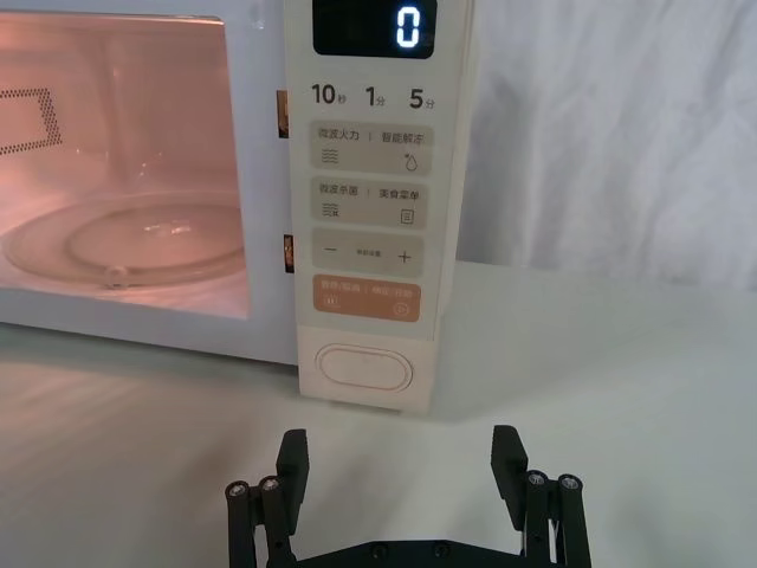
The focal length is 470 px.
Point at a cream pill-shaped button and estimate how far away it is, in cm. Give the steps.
Pixel: (350, 366)
Edges: (315, 360), (411, 374)
Apparent size = √((411 - 315)² + (374 - 360)²) = 97 px
Real size ≈ 5.7 cm
Depth = focal length · real size / apparent size = 470 · 5.7 / 97 = 27.6 cm
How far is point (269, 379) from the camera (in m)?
0.33
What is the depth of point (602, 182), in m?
0.55
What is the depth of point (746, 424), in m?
0.31
